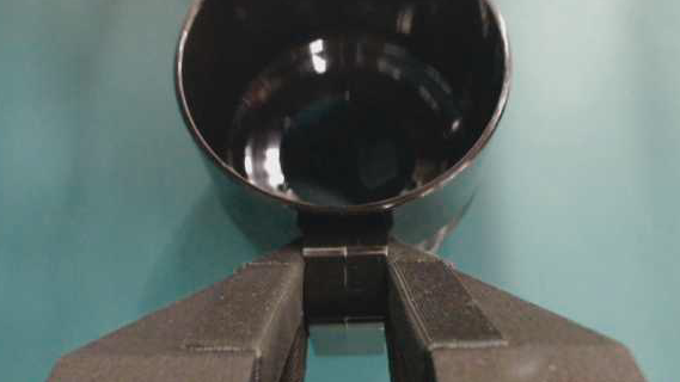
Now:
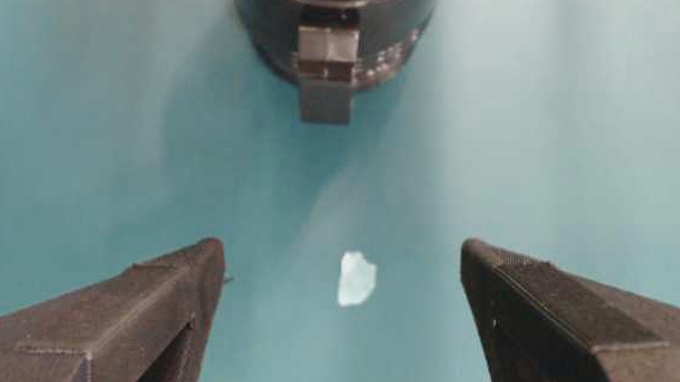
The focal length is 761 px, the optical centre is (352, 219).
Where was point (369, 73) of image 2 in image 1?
hidden
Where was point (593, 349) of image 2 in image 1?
on the gripper
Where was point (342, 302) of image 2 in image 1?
out of view
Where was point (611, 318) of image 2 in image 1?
on the gripper
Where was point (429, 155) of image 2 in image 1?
hidden
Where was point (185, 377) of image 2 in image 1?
on the gripper
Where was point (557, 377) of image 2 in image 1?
on the gripper
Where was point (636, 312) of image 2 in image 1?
on the gripper
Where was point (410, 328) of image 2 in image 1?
out of view
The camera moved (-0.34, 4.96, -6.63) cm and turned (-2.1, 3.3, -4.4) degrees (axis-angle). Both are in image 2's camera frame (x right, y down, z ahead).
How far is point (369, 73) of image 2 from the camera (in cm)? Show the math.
Match in image 1: hidden, so can't triangulate
Estimated depth ≈ 24.6 cm
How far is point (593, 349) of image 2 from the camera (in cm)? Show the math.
Match in image 1: it moves with the camera, so can't triangulate
Estimated depth ≈ 10.2 cm
